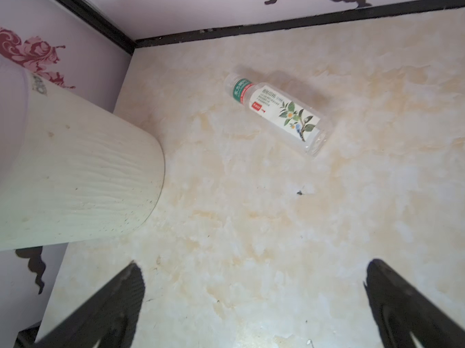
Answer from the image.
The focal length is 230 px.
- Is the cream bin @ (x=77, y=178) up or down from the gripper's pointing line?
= down
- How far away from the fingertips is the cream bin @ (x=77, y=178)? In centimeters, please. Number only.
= 34.0
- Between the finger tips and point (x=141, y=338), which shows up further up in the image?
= the finger tips
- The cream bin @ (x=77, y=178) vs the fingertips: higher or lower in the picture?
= higher
